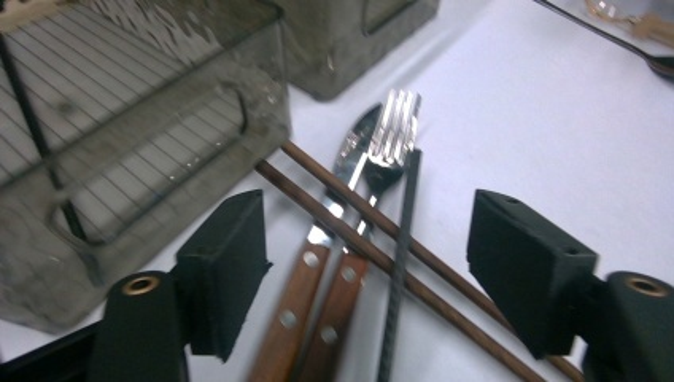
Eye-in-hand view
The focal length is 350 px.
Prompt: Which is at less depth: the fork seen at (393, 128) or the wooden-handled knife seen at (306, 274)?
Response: In this photo, of the fork seen at (393, 128) and the wooden-handled knife seen at (306, 274), the one closer to the camera is the wooden-handled knife.

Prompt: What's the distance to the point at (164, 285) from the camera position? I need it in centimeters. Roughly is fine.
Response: The point at (164, 285) lies at roughly 7 cm from the camera.

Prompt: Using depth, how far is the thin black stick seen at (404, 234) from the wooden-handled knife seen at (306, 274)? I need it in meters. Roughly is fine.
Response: The 3D distance between the thin black stick seen at (404, 234) and the wooden-handled knife seen at (306, 274) comes to 0.05 m.

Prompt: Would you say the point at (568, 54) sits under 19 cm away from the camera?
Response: no

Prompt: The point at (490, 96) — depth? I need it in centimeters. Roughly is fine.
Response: The z-distance from the camera to the point at (490, 96) is 24 cm.

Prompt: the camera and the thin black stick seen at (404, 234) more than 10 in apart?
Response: no

